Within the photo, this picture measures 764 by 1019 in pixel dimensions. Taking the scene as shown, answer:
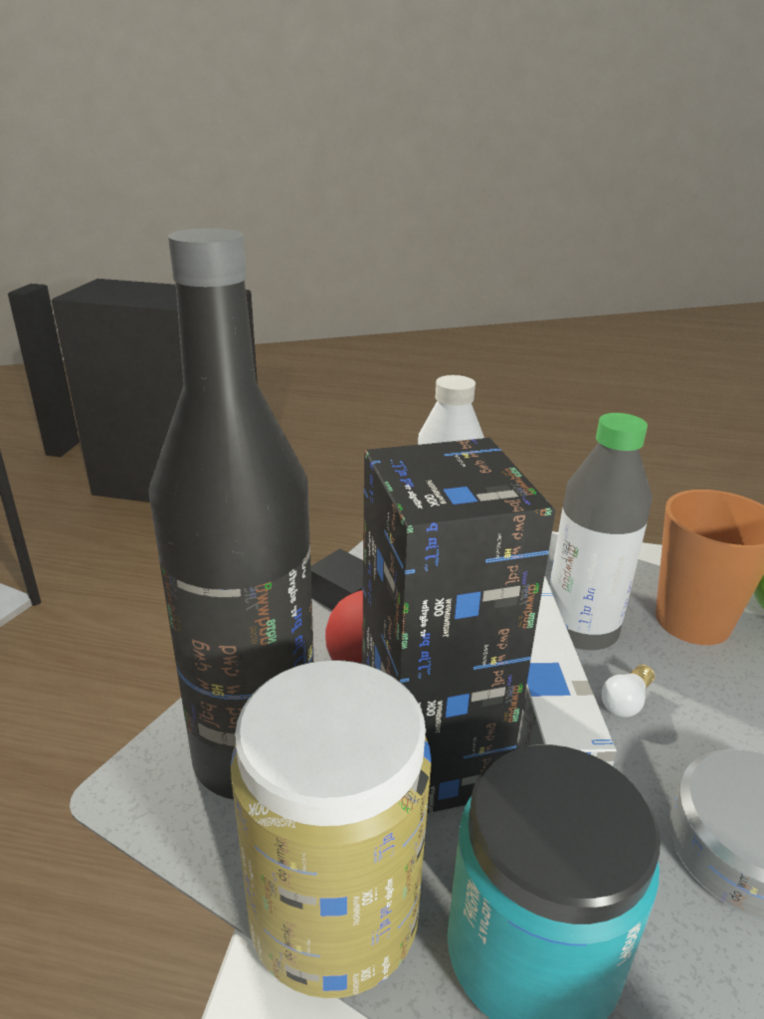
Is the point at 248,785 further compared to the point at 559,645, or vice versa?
the point at 559,645

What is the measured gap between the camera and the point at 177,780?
0.433m

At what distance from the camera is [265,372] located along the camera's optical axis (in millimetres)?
2784

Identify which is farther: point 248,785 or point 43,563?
point 43,563

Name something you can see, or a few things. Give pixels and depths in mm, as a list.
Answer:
- bottle (227, 511): 327 mm
- bulb (627, 691): 470 mm

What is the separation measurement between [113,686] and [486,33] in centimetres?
268.5

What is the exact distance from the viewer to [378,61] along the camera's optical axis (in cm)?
269.7

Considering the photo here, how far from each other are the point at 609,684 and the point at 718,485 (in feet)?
5.957

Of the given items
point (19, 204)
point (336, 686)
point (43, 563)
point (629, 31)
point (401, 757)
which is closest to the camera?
point (401, 757)

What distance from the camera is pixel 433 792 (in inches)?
16.08

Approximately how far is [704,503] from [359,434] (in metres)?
1.818

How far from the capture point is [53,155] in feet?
8.252

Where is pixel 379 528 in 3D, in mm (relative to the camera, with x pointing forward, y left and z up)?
(364, 1, -10)

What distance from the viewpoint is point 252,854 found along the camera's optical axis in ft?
0.976

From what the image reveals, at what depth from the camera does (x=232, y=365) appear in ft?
1.036

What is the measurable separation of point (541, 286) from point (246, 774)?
3.373m

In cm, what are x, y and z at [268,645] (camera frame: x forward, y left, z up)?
(36.9, 5.7, -6.8)

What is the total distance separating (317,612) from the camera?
0.570 m
